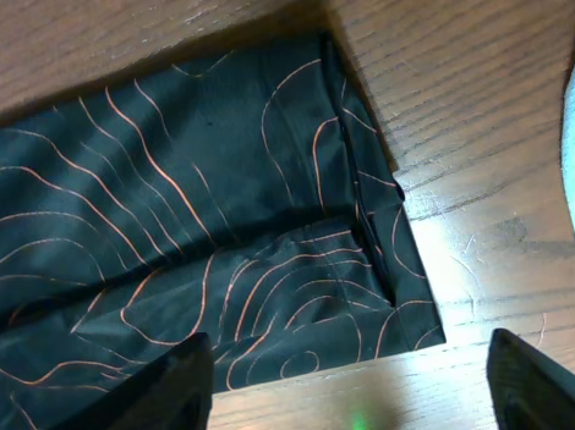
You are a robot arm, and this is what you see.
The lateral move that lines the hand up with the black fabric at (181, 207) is 7.3 centimetres to the left.
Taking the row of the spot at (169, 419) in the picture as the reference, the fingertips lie above it.
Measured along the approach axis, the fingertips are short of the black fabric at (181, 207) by 8.7 centimetres.
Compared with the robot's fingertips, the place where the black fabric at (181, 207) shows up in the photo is higher.
